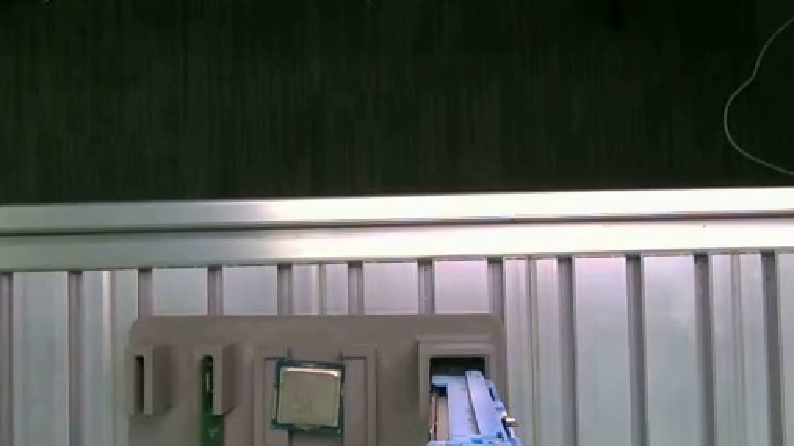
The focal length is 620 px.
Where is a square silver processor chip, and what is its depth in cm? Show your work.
Location: (309, 395)
Edge pixels: (277, 394), (339, 399)
Size in the image = √((339 - 277)² + (399 - 394)²) = 62 px
Real size ≈ 3.3 cm
Distance = focal length · real size / size in the image = 620 · 3.3 / 62 = 33.0 cm
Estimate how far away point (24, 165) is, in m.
1.152
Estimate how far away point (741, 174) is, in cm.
119.7
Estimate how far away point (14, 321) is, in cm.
34.2
